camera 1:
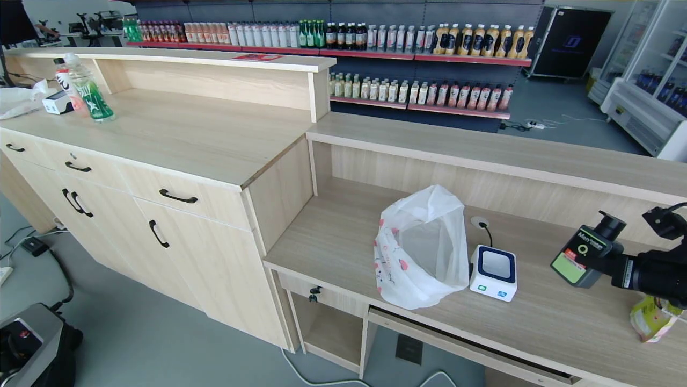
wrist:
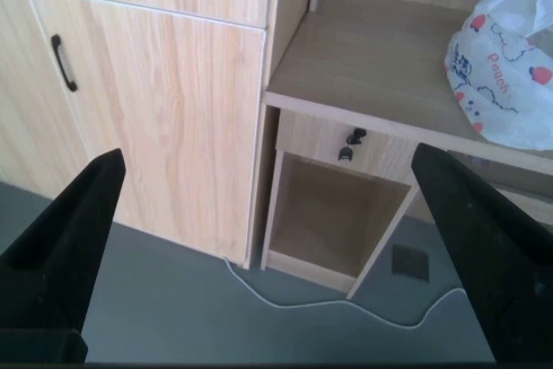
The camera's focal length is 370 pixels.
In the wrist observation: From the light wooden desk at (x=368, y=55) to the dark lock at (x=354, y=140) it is 18.1cm.
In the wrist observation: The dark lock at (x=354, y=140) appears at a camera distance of 60.9cm.
